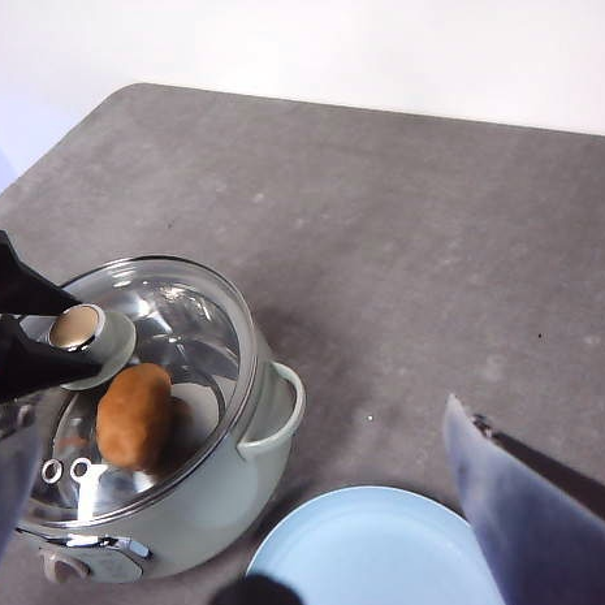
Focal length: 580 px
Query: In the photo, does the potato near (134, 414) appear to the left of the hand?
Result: yes
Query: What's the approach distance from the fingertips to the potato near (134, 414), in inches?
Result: approximately 11.4 inches
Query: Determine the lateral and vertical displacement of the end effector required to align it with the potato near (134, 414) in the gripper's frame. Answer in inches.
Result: left: 3.5 inches / down: 6.8 inches
